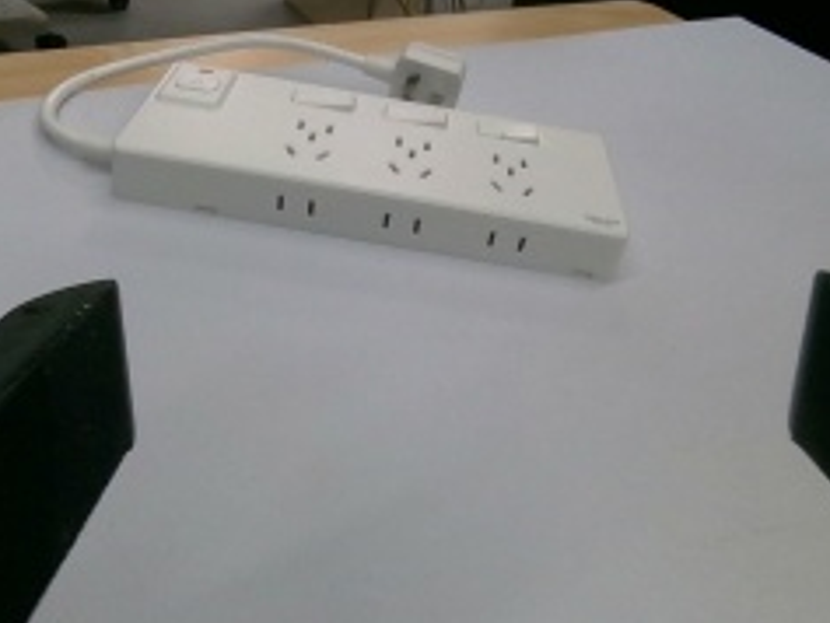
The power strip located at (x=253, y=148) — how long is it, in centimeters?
It's about 21.1 centimeters long.
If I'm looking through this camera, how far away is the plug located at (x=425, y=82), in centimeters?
39.4 centimeters from the camera.
